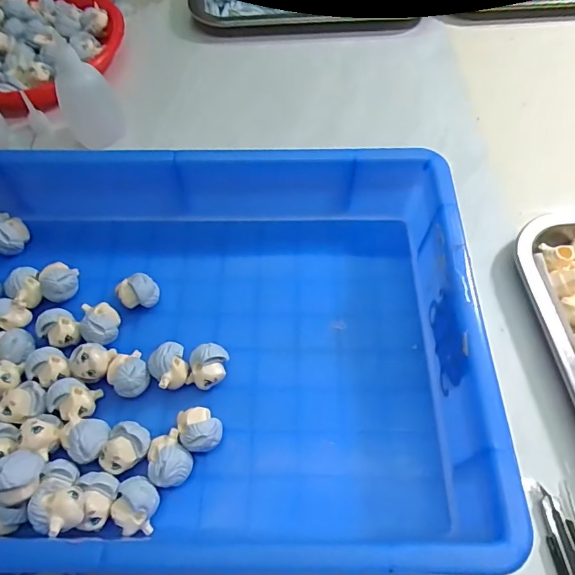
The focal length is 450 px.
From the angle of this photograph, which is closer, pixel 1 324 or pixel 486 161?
pixel 1 324

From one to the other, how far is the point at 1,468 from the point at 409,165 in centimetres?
29.6

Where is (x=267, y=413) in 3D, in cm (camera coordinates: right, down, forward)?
(-1.2, 7.8, 27.7)

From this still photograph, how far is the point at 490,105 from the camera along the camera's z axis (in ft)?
1.38

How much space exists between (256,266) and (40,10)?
1.219ft

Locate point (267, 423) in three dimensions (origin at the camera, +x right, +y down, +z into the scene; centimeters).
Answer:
(-1.3, 8.3, 27.4)

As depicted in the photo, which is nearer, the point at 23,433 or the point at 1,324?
the point at 23,433

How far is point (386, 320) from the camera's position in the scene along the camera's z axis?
0.31 m

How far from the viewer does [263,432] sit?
27.1 centimetres

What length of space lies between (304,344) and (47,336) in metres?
0.17

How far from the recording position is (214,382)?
273 mm

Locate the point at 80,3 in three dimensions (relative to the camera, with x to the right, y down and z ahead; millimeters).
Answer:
(-217, -298, 467)

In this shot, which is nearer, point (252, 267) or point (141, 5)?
point (252, 267)

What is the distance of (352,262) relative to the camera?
13.20 inches

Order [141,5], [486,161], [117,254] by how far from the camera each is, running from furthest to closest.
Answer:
[141,5] → [486,161] → [117,254]

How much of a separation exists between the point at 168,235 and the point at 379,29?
340 millimetres

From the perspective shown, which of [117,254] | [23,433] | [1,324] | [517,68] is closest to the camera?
[23,433]

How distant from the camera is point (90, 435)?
25.2 cm

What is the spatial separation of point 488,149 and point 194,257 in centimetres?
27.2

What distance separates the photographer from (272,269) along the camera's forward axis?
33.4cm

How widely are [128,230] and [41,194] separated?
67 millimetres

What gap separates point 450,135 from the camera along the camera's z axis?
39.8cm

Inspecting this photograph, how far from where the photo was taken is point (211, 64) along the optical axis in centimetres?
45.7
